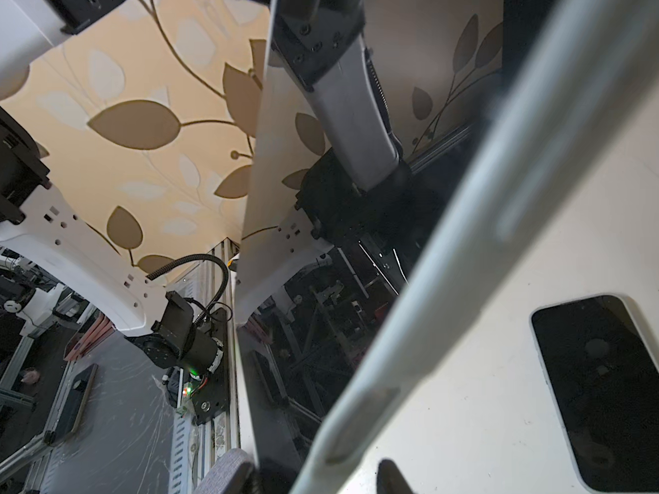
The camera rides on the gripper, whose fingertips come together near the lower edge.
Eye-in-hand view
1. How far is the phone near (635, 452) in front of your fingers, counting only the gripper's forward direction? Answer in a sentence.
Along the gripper's pointing direction, the phone near (635, 452) lies ahead of the fingertips by 10.2 centimetres.
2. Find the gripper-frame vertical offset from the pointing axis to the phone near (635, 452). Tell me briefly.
Move 12.0 centimetres down.
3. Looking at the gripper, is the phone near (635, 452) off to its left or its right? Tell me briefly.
The phone near (635, 452) lies to the gripper's right.
